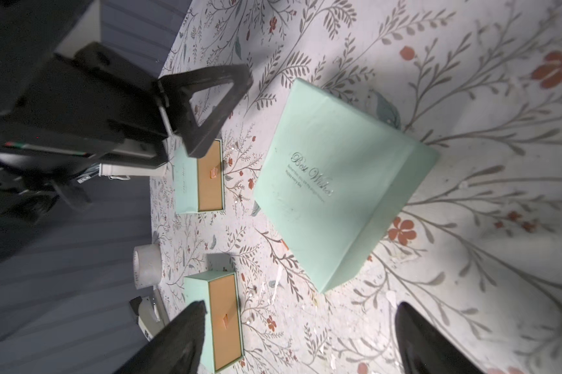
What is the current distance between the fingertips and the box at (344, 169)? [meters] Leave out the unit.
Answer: 0.068
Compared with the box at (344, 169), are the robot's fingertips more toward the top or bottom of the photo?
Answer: bottom
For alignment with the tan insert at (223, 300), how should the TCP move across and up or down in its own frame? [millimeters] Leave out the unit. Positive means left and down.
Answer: 93, 134
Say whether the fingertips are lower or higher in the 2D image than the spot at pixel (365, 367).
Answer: higher
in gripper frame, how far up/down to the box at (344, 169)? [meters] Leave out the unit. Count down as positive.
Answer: -0.046
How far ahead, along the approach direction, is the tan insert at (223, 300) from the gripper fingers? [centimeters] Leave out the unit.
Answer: 11.2
